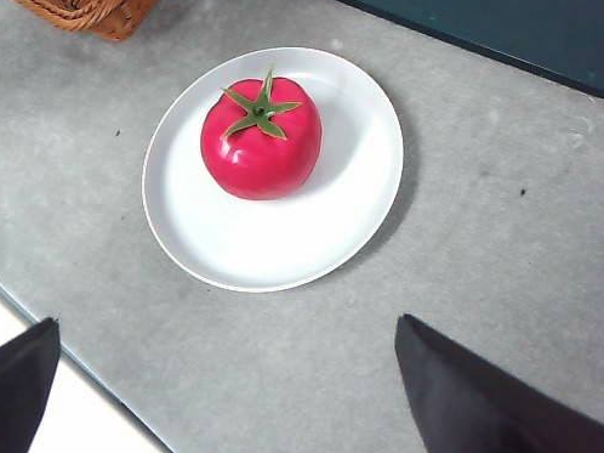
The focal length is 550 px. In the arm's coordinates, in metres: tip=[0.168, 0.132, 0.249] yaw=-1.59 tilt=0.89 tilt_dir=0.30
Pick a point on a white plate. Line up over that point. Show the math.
White plate: pixel (240, 245)
Going straight down, the gripper lands at: (367, 422)
Offset right in the image ~ -0.072 m
Offset up in the image ~ 0.114 m
Image right, in the arm's axes = (cos(yaw), sin(yaw)) = (cos(-1.59), sin(-1.59)) = (-0.019, -1.000)
Image up, in the arm's axes = (-sin(yaw), cos(yaw)) = (1.000, -0.019)
Move = offset right * image right + offset up * image up = -0.072 * (-0.019, -1.000) + 0.114 * (1.000, -0.019) = (0.115, 0.070) m
Goal = tip + move = (0.168, 0.132) + (0.115, 0.070) = (0.283, 0.202) m
Length of the move = sqrt(0.115**2 + 0.070**2) = 0.135 m
Lined up to begin with (within 0.02 m)? 0.135 >= 0.02, so no
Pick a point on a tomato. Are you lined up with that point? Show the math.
Tomato: pixel (260, 142)
Going straight down, the gripper lands at: (367, 422)
Offset right in the image ~ -0.039 m
Offset up in the image ~ 0.154 m
Image right, in the arm's axes = (cos(yaw), sin(yaw)) = (cos(-1.59), sin(-1.59)) = (-0.019, -1.000)
Image up, in the arm's axes = (-sin(yaw), cos(yaw)) = (1.000, -0.019)
Move = offset right * image right + offset up * image up = -0.039 * (-0.019, -1.000) + 0.154 * (1.000, -0.019) = (0.155, 0.036) m
Goal = tip + move = (0.168, 0.132) + (0.155, 0.036) = (0.323, 0.168) m
Length of the move = sqrt(0.155**2 + 0.036**2) = 0.159 m
Lined up (within 0.02 m)? 0.159 >= 0.02, so no
